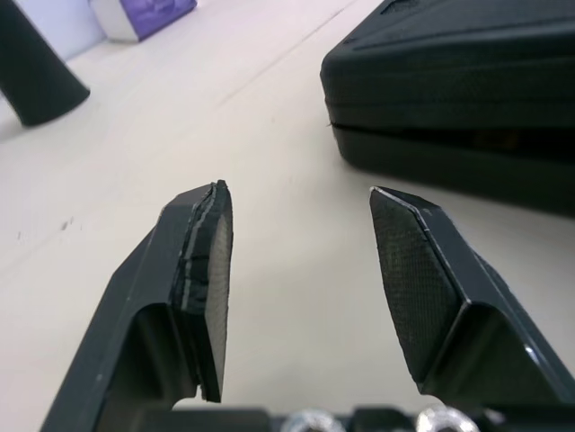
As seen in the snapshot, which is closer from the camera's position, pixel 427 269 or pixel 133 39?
pixel 427 269

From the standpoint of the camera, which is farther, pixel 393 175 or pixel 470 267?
pixel 393 175

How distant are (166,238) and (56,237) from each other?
0.20 metres

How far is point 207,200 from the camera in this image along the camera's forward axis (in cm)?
7.6

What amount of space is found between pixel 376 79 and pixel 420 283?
0.11 m

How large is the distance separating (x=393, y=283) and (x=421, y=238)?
0.063 ft

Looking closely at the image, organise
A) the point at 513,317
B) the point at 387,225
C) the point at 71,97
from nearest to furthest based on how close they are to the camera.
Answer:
the point at 513,317 < the point at 387,225 < the point at 71,97

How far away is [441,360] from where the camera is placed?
0.06m

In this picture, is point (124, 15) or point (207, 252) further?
point (124, 15)

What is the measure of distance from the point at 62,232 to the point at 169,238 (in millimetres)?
202

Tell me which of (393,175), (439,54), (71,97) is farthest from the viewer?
(71,97)

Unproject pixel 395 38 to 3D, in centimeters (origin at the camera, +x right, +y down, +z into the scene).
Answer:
(4.7, -7.7, 15.1)

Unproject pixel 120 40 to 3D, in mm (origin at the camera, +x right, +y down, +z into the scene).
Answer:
(-277, -289, 575)

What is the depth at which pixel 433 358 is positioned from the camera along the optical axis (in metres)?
0.07

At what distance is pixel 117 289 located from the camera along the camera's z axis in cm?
5.9

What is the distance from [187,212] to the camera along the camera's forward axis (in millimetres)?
70

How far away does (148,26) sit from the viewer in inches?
21.17

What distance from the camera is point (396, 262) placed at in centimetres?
8.1

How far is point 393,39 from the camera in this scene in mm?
151

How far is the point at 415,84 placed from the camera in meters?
0.14

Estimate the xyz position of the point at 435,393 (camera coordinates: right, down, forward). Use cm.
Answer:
(2.9, 3.5, 6.9)

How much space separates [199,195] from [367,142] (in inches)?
4.74
